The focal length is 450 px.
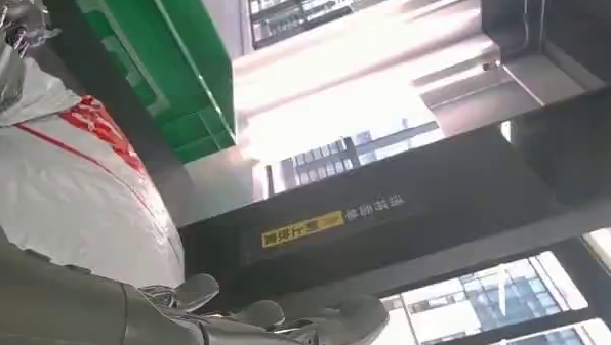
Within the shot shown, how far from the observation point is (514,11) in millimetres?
3524

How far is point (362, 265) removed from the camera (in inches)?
16.37

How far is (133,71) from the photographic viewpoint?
0.586 m

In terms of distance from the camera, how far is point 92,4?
52.4 cm

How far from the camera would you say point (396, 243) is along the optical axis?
42.2 centimetres

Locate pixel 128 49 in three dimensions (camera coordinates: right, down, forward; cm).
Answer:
(-23.2, -16.1, 57.0)

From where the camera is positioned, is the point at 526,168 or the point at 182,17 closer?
the point at 526,168

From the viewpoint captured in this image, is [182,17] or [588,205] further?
[182,17]

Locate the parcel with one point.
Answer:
[70,195]

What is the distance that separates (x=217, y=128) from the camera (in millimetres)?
658

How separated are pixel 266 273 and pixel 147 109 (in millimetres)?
318

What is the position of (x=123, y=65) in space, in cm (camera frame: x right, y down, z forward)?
(-24.1, -14.2, 57.4)

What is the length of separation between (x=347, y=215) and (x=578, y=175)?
21.0 cm

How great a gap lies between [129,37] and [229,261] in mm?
320

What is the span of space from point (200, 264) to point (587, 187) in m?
0.378

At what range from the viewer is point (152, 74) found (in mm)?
596

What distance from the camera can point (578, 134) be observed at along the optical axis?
44.4cm

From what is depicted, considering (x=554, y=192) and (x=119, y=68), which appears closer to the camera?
(x=554, y=192)
